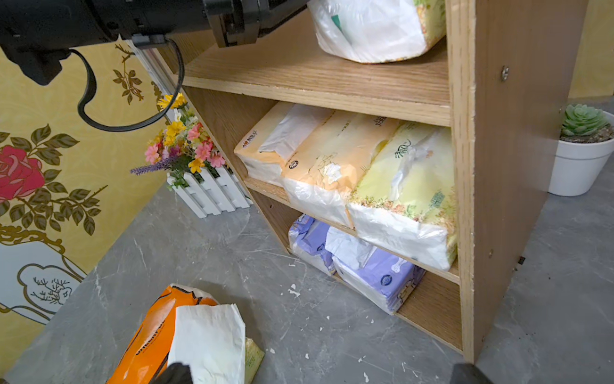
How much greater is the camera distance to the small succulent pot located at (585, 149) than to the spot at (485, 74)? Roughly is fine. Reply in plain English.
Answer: Compared with the spot at (485, 74), the small succulent pot located at (585, 149) is farther from the lens by 24 cm.
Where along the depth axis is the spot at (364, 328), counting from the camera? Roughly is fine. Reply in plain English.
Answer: From the viewpoint of this photo, the spot at (364, 328) is 42 cm away.
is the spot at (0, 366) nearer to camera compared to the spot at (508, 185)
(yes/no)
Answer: No.
